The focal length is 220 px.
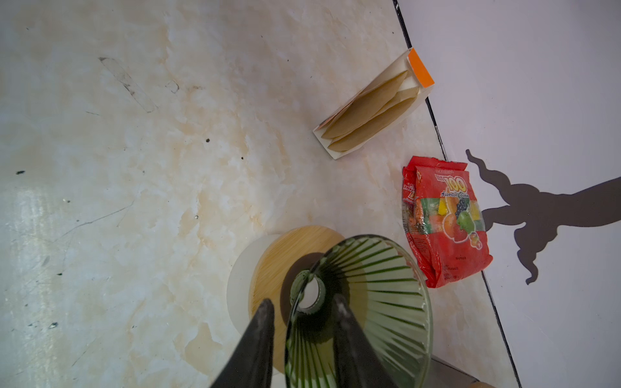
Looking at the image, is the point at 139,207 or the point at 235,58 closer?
the point at 139,207

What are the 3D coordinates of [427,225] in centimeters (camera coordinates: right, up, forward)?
(18.9, -5.8, 32.6)

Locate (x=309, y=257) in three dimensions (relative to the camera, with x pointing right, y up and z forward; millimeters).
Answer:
(6, -54, 171)

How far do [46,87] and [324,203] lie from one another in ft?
1.010

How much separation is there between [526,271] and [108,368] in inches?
24.39

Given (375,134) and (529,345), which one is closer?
(375,134)

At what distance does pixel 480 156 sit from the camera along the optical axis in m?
0.438

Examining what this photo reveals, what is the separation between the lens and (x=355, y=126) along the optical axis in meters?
0.290

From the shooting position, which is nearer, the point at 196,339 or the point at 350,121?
the point at 196,339

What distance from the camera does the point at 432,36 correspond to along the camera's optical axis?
0.479m

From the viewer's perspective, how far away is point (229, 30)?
29.9 cm

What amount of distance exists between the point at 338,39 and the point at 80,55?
359 mm

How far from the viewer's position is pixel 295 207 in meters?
0.282

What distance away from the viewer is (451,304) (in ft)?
1.198

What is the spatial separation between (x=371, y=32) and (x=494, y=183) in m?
0.372

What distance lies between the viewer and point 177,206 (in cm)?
22.5

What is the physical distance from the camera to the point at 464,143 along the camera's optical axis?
0.456m

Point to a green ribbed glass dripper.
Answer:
[379, 295]
